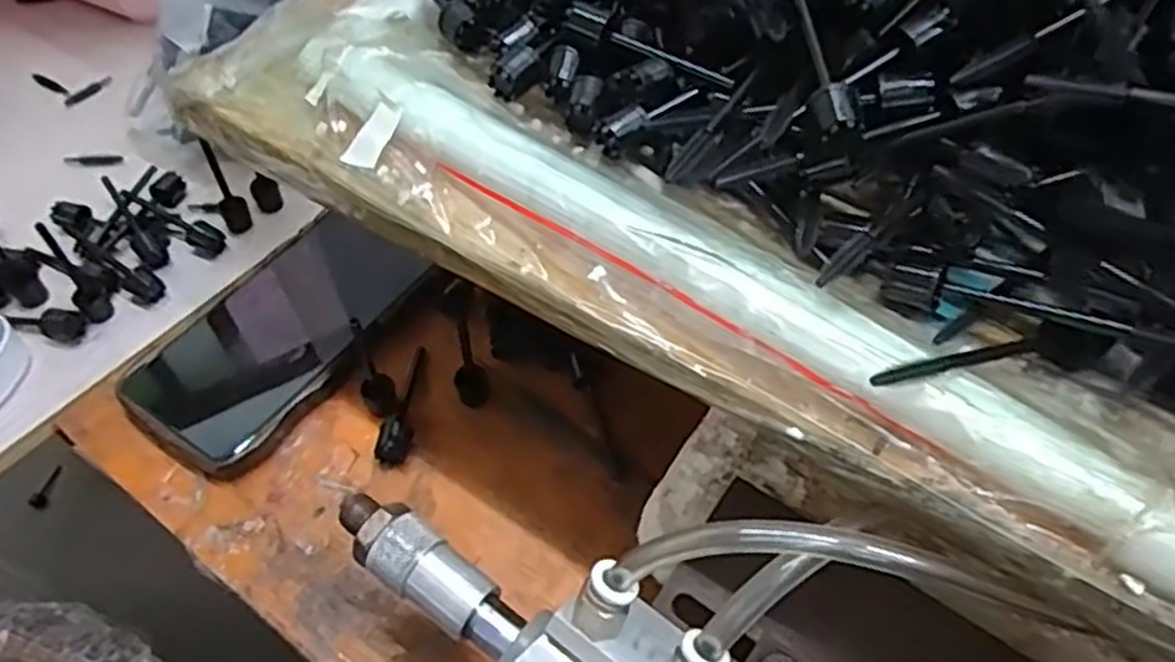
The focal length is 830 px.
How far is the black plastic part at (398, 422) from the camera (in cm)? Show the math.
Edges: (419, 346), (389, 467)
Actual size ≈ 5.8 cm
Apparent size = √((419 - 389)² + (467 - 346)²) = 125 px
Distance from the camera = focal length · actual size / apparent size = 830 · 5.8 / 125 = 38.5 cm
